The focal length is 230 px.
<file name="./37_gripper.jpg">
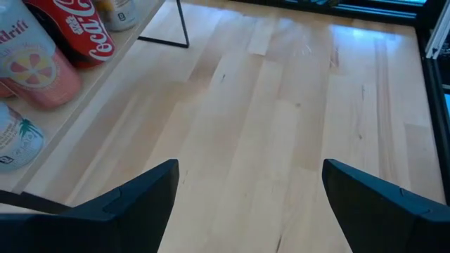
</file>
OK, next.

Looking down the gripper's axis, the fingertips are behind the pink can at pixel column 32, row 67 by 5 inches.
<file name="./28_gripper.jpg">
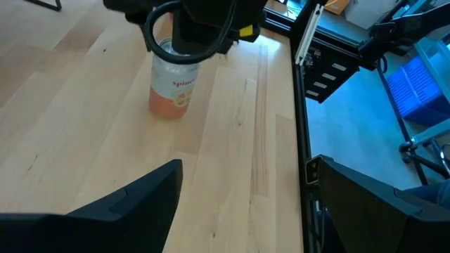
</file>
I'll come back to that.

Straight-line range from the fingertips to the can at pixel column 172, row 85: 9 inches.
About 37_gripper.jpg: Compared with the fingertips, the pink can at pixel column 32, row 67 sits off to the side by 8 inches to the left.
